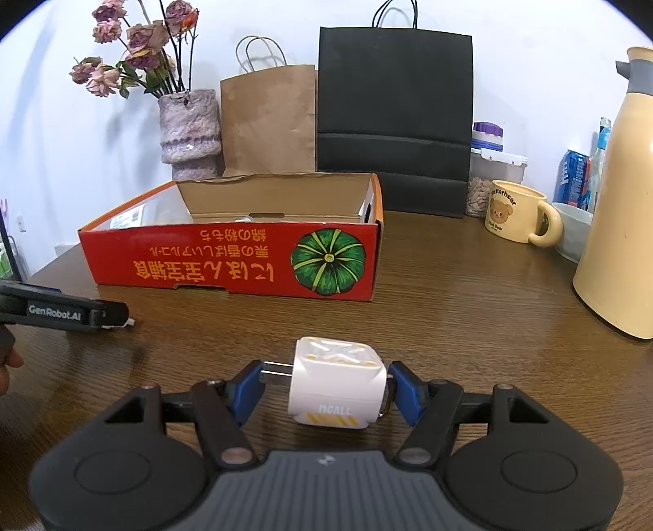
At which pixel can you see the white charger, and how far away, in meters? (336, 382), 0.117 m
